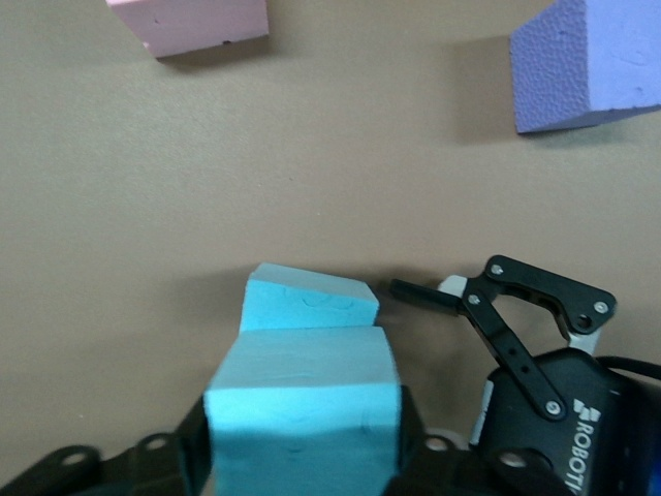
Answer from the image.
Please compute the straight-line distance between pixel <170, 333> and pixel <18, 49>. (Unit: cm) -> 16.6 cm.
Distance between pixel <342, 473> and pixel <616, 321> please
(Unit: cm) -> 23.8 cm.
Work out how far pixel <339, 38> is from pixel <573, 184>. (Unit: cm) -> 17.0 cm.
Which one's nearer, pixel <339, 38> or pixel <616, 321>? -> Pixel <339, 38>.
pixel <573, 184> or pixel <18, 49> nearer to camera -> Pixel <18, 49>.
What's the camera depth reading for pixel <170, 333>? (Unit: cm) -> 23.0 cm.
If I'm looking through this camera, how far away is pixel <123, 310>? (Unit: cm) -> 22.5 cm.
